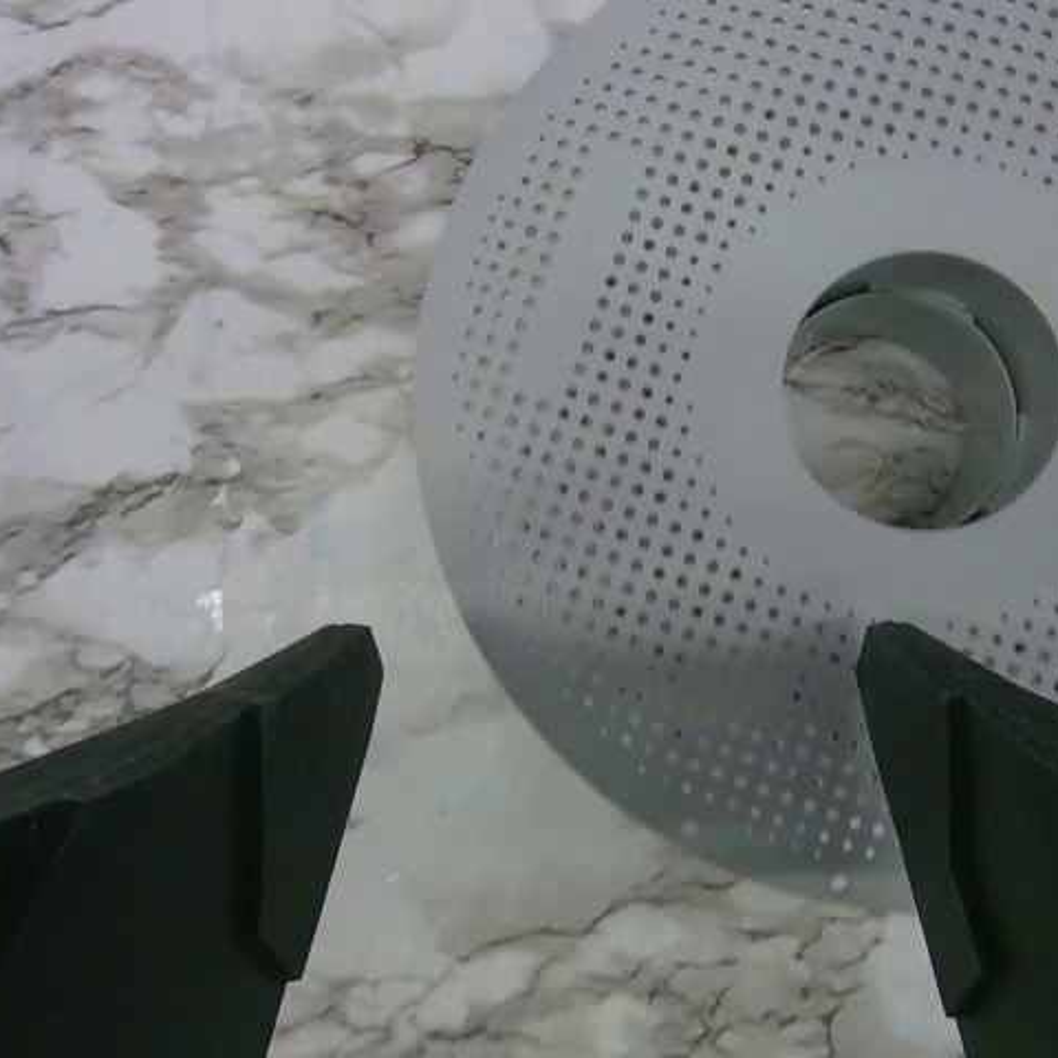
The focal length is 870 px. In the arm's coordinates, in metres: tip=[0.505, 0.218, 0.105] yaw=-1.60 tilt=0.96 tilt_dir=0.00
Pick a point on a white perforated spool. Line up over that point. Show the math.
White perforated spool: at (668, 594)
Spot straight below the gripper: (623, 645)
Error right in the image ≈ 0.009 m
Error up in the image ≈ 0.009 m
Image right, in the arm's axes = (cos(yaw), sin(yaw)) = (cos(-1.60), sin(-1.60)) = (-0.029, -1.000)
Image up, in the arm's axes = (-sin(yaw), cos(yaw)) = (1.000, -0.029)
Move = error right * image right + error up * image up = 0.009 * (-0.029, -1.000) + 0.009 * (1.000, -0.029) = (0.009, -0.009) m
New position = tip + move = (0.505, 0.218) + (0.009, -0.009) = (0.514, 0.209) m
Distance to move = sqrt(0.009^2 + (-0.009)^2) = 0.013 m
Lined up before the move (within 0.02 m)? 0.013 < 0.02, so yes
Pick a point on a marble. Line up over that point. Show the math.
Marble: at (197, 197)
Spot straight below the gripper: (623, 645)
Error right in the image ≈ -0.126 m
Error up in the image ≈ 0.124 m
Image right, in the arm's axes = (cos(yaw), sin(yaw)) = (cos(-1.60), sin(-1.60)) = (-0.029, -1.000)
Image up, in the arm's axes = (-sin(yaw), cos(yaw)) = (1.000, -0.029)
Move = error right * image right + error up * image up = -0.126 * (-0.029, -1.000) + 0.124 * (1.000, -0.029) = (0.128, 0.122) m
New position = tip + move = (0.505, 0.218) + (0.128, 0.122) = (0.633, 0.340) m
Distance to move = sqrt(0.128^2 + 0.122^2) = 0.177 m
Lined up before the move (within 0.02 m)? 0.177 >= 0.02, so no
